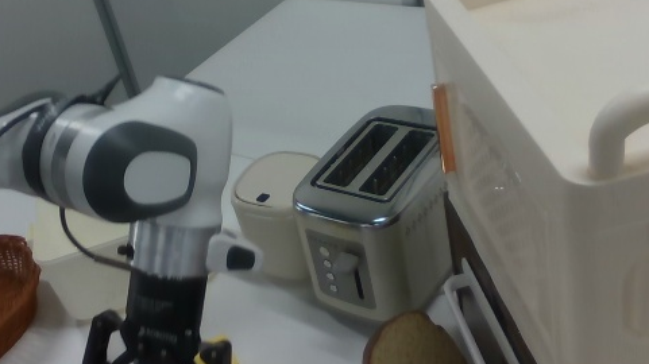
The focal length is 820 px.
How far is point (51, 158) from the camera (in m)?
0.693
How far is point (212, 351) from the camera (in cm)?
77.6
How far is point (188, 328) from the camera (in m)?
0.779
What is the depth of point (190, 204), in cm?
74.9
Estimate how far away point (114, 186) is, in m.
0.668
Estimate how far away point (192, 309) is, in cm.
77.8
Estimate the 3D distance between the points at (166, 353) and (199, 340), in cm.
3.5
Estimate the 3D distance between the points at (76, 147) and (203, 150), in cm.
11.9
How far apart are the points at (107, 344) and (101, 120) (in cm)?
26.7
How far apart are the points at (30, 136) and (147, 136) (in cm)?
11.3
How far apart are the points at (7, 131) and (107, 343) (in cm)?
24.7
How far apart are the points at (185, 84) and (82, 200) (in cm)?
14.2
